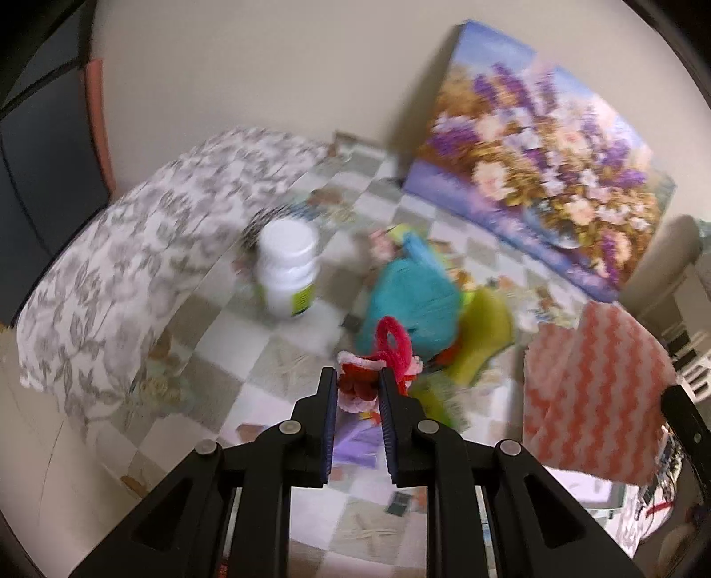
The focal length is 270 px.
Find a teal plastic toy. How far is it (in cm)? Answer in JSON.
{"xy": [411, 291], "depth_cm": 23.7}
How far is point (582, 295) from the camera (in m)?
0.456
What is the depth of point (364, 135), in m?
0.527
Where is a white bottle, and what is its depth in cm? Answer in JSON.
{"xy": [287, 270], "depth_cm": 22.5}
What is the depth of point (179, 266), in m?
0.301
